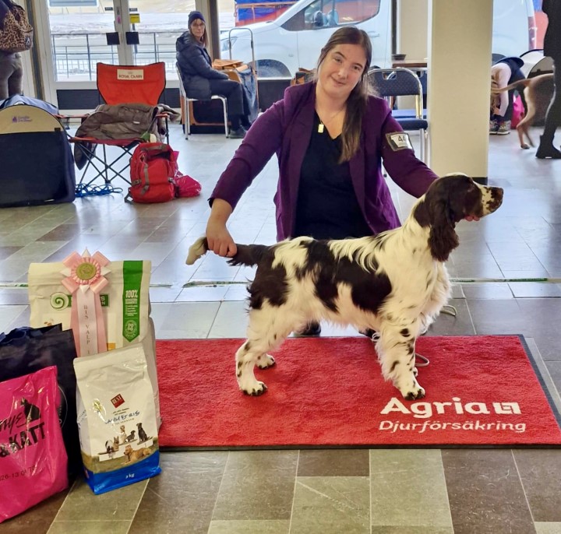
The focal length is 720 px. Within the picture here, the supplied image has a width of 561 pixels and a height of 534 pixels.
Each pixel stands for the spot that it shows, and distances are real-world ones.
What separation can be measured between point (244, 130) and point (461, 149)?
3923mm

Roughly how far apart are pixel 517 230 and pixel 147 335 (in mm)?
2984

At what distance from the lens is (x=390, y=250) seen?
227 cm

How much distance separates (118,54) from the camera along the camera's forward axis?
1052 cm

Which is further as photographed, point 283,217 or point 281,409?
point 283,217

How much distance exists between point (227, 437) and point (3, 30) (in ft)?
17.2

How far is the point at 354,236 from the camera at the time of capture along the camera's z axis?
2.92m

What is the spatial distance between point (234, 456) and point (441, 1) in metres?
4.16

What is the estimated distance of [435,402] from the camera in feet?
7.58

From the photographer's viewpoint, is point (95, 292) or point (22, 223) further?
point (22, 223)

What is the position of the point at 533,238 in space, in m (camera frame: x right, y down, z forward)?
(1.47, -0.17, 4.21)

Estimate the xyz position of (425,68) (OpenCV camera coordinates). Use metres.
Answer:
(1.32, -1.80, 6.57)

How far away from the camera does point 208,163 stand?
23.3 feet

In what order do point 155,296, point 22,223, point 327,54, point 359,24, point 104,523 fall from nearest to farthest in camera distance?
point 104,523
point 327,54
point 155,296
point 22,223
point 359,24

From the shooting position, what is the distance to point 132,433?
1909 millimetres

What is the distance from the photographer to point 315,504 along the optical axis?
1.84 meters

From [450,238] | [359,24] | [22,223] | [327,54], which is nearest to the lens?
[450,238]

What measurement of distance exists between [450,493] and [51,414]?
1.04 m

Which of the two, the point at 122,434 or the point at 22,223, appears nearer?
the point at 122,434

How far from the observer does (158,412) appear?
86.2 inches

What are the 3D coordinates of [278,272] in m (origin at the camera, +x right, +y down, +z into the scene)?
(-0.01, 0.02, 2.28)

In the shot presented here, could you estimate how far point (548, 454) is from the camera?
2016mm

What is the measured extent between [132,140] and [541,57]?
4340 mm
